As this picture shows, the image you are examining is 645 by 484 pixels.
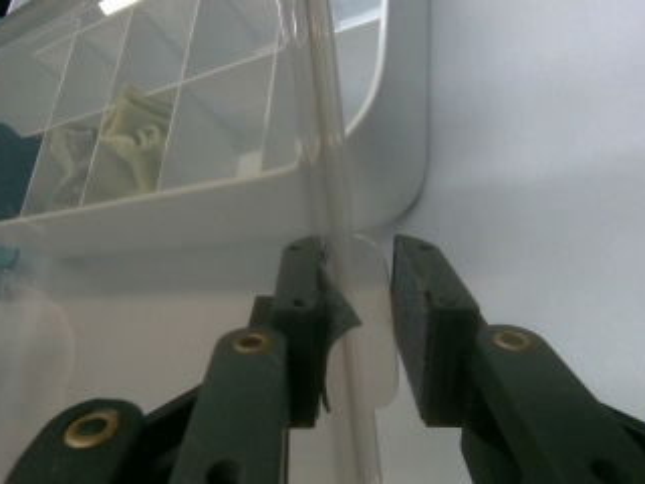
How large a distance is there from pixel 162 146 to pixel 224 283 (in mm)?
81

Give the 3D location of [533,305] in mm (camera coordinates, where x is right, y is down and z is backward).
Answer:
(82, 25, -171)

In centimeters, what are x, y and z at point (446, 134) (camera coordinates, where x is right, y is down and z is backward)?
(6.0, -5.2, -21.3)

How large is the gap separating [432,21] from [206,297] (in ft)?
0.65

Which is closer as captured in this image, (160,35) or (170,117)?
(170,117)

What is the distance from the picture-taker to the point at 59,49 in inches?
12.23

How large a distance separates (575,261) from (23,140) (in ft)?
1.10

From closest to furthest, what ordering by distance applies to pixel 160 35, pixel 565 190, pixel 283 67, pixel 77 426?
pixel 77 426
pixel 565 190
pixel 283 67
pixel 160 35

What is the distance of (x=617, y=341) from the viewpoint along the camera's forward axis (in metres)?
0.15

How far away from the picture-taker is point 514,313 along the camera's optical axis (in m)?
0.17

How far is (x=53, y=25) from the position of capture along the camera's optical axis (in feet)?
1.04

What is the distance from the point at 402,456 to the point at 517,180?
0.409ft

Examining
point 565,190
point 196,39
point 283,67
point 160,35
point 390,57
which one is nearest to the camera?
point 390,57

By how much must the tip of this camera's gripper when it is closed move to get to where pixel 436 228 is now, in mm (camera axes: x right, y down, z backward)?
(44, -13, -88)

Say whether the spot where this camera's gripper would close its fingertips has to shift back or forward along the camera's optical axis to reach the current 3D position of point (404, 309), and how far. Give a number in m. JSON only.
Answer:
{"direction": "back", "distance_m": 0.022}

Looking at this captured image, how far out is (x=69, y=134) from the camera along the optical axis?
0.27 metres

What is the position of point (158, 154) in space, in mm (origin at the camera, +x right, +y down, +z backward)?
(-86, -46, -229)

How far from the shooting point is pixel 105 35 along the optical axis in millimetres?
302

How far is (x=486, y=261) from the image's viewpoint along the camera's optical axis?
7.27 inches

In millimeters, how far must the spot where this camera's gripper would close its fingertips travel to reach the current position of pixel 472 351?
47

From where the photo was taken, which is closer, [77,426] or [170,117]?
[77,426]

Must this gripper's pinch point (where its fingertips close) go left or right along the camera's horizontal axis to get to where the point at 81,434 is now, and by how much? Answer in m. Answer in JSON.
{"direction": "left", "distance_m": 0.039}

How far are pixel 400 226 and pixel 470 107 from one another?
68mm

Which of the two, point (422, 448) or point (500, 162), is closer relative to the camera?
point (422, 448)

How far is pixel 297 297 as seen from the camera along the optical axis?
0.255 ft

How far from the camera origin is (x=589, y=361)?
6.15 inches

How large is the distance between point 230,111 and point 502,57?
0.476 ft
